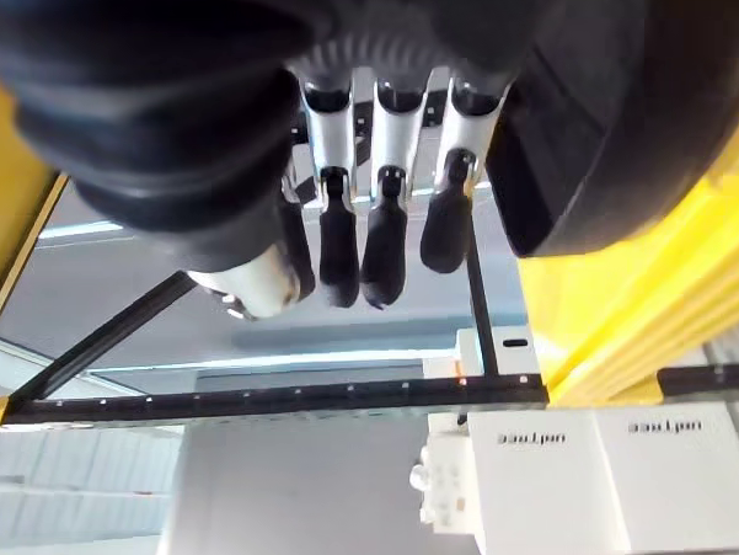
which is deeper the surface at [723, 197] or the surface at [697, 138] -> the surface at [723, 197]
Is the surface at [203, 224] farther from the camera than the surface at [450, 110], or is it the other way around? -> the surface at [450, 110]
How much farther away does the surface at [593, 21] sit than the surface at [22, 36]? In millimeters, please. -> 36 millimetres
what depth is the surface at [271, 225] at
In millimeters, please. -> 72 millimetres
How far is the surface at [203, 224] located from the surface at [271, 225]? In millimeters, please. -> 15 millimetres
